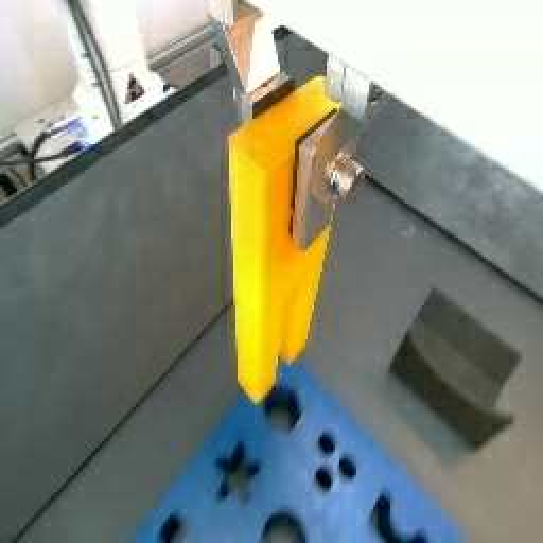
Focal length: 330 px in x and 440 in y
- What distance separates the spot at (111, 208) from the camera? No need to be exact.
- 40 cm
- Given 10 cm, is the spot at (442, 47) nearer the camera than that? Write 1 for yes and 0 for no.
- 1
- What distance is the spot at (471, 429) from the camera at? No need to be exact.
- 38 cm
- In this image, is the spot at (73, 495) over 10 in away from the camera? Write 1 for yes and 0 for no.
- 1
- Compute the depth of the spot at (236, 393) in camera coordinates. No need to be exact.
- 43 cm
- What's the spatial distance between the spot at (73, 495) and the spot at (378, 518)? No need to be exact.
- 34 cm
